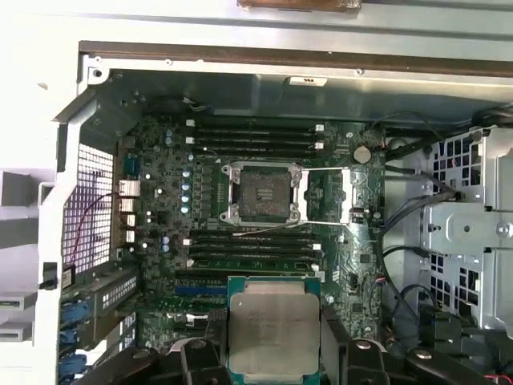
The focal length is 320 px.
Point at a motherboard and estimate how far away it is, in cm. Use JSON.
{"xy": [246, 196], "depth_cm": 37.2}
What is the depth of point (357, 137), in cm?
38.0
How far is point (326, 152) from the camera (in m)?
0.378
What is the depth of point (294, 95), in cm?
29.7
